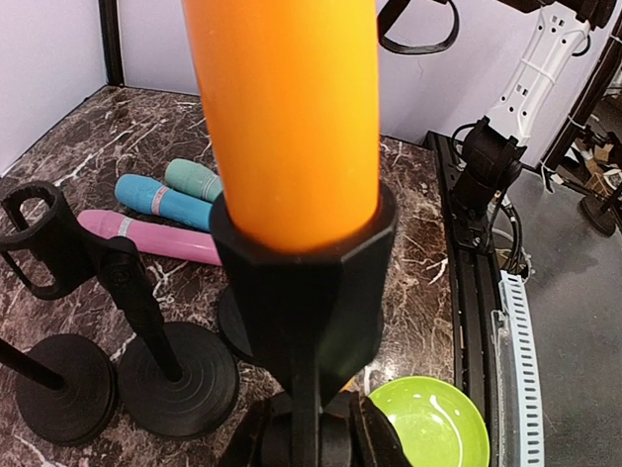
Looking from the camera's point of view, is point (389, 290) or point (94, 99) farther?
point (94, 99)

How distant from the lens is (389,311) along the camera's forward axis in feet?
1.188

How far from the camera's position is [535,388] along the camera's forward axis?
31.5 cm

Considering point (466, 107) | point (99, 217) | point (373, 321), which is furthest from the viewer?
point (466, 107)

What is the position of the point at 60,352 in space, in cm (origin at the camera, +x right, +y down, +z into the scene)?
(-23.7, 11.3, 24.7)

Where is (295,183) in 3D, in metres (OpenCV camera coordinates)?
(-0.003, -0.008, 0.055)

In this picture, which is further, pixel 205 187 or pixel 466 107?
pixel 466 107

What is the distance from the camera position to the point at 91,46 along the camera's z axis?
543mm

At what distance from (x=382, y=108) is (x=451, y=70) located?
6.37 inches

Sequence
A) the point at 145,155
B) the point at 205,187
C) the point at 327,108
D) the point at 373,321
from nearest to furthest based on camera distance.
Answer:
the point at 327,108 < the point at 373,321 < the point at 205,187 < the point at 145,155

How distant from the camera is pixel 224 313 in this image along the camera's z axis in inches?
12.42

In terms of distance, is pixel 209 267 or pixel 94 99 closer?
pixel 209 267

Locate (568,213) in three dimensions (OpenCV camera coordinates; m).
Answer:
(0.537, -0.042, 0.568)

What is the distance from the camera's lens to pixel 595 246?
0.517m

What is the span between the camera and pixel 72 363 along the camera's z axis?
0.244 m

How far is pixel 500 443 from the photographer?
26.9 centimetres

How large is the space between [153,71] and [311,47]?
0.785 meters

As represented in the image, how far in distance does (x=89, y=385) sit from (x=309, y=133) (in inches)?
12.23

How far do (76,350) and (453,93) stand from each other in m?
0.719

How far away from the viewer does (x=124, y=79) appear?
67.4cm

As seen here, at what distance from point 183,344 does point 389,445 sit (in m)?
0.264

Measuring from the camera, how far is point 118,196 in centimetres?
37.3

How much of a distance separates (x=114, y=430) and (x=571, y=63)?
87.7cm
